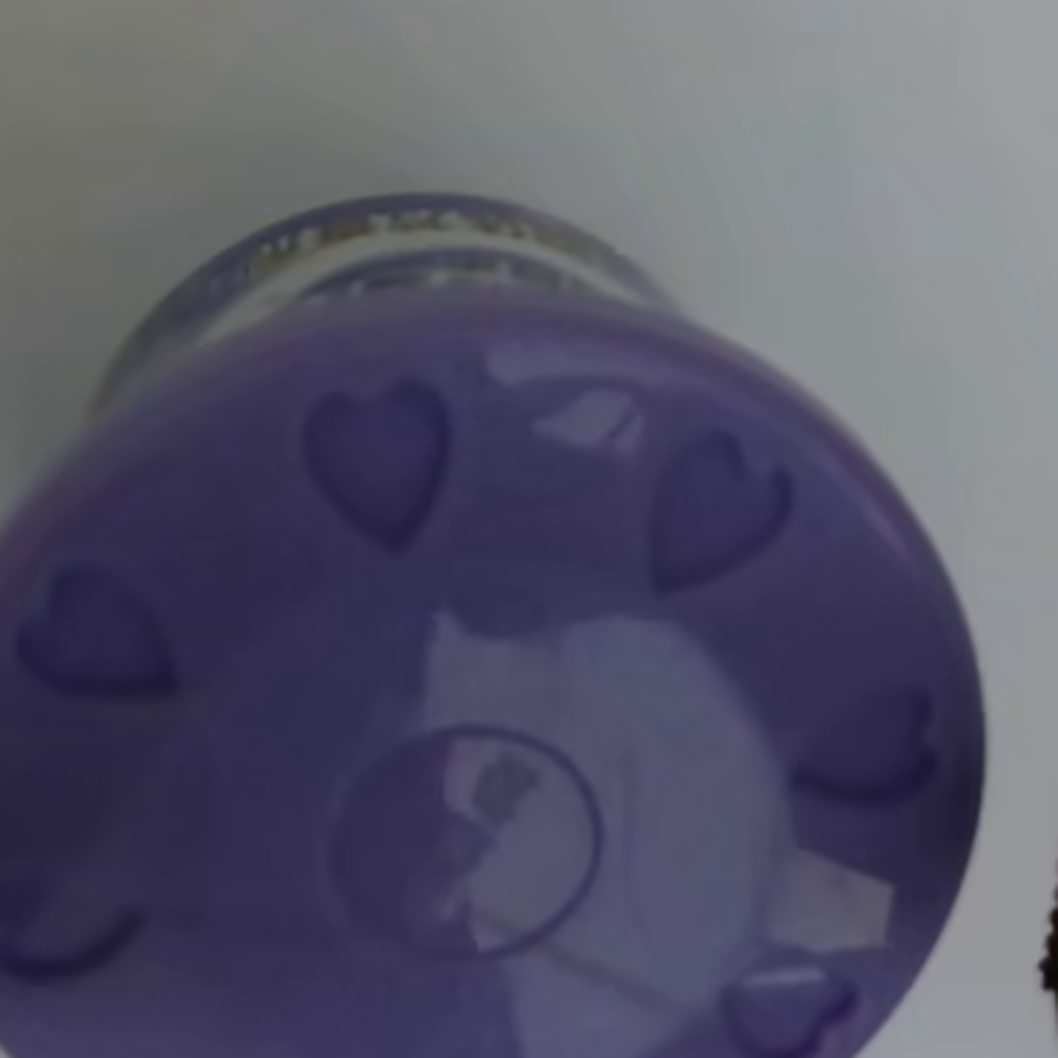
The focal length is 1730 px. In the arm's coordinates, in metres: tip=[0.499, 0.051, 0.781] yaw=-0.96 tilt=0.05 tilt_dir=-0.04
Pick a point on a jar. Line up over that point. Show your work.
Jar: at (461, 710)
Where the gripper would land: (493, 825)
Gap right in the picture ≈ -0.003 m
Gap up in the picture ≈ 0.015 m
Picture right, in the arm's axes = (cos(yaw), sin(yaw)) = (cos(-0.96), sin(-0.96)) = (0.574, -0.819)
Picture up, in the arm's axes = (-sin(yaw), cos(yaw)) = (0.819, 0.574)
Move = gap right × picture right + gap up × picture up = -0.003 × (0.574, -0.819) + 0.015 × (0.819, 0.574) = (0.011, 0.011) m
Target = tip + move = (0.499, 0.051) + (0.011, 0.011) = (0.510, 0.062) m
Length of the move = √(0.011² + 0.011²) = 0.016 m
Already lined up (within 0.02 m)? 0.016 < 0.02, so yes
